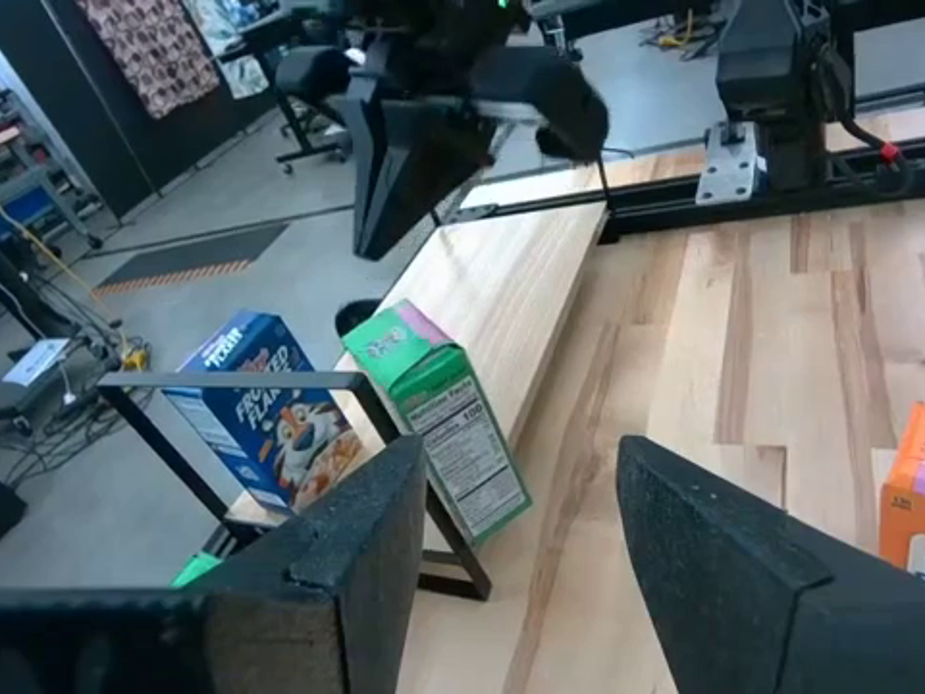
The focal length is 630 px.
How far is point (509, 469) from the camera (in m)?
0.334
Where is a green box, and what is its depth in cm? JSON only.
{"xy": [411, 357], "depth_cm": 29.3}
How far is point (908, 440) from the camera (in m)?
0.221
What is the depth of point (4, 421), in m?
2.813
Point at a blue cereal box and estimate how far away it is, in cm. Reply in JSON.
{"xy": [278, 434], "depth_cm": 39.0}
